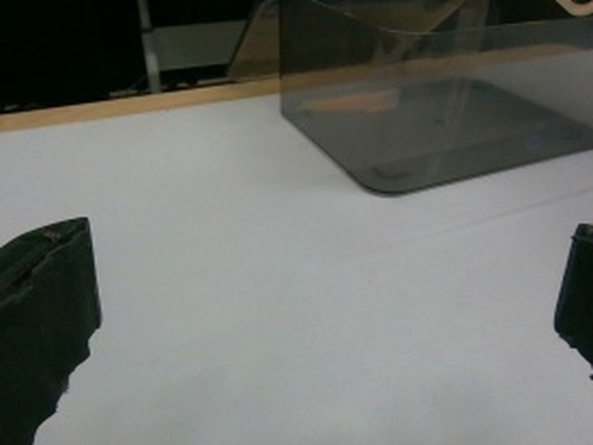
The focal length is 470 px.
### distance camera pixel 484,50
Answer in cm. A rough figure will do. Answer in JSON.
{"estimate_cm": 26}

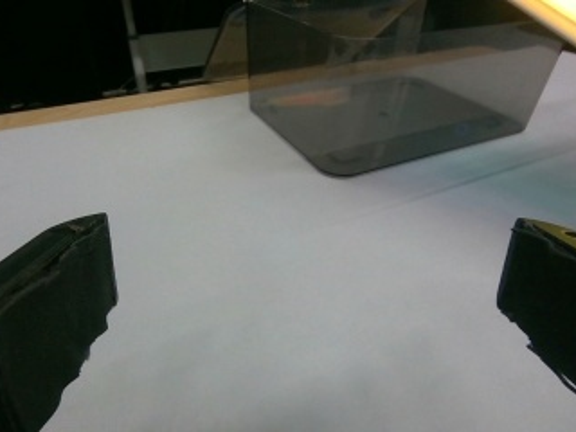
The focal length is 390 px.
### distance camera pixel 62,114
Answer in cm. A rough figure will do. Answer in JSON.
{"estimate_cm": 42}

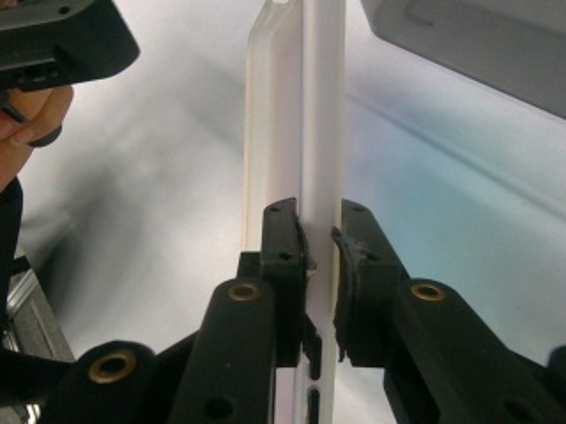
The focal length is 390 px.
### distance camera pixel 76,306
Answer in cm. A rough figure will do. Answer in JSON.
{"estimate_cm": 30}

